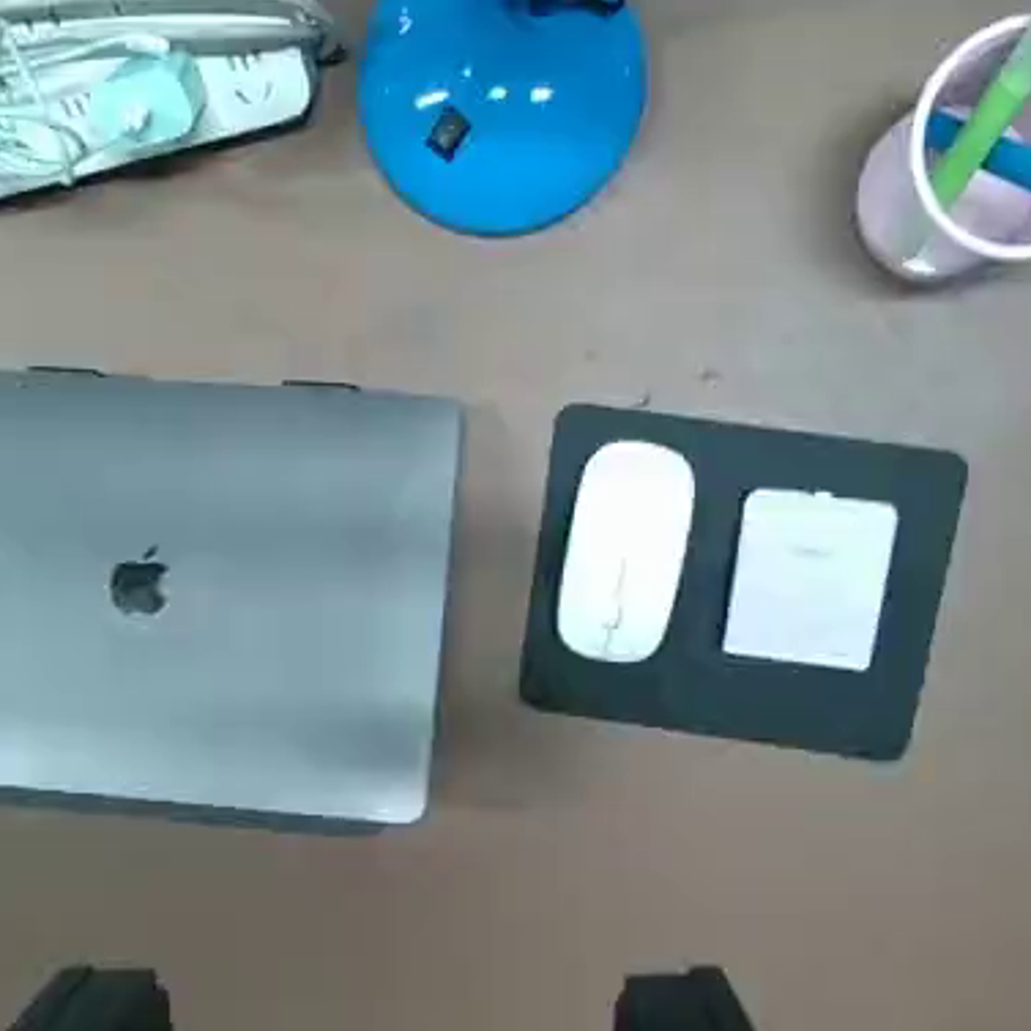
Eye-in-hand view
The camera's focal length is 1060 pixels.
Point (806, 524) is 0.000 m above the work surface.
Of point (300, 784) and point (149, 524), point (300, 784) is higher.
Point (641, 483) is 0.023 m above the work surface.
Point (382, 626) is 0.061 m above the work surface.
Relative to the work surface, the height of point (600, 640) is 0.018 m.
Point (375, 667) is 0.068 m above the work surface.
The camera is 0.558 m above the work surface.
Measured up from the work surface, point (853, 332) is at 0.000 m.
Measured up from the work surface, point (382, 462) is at 0.033 m.
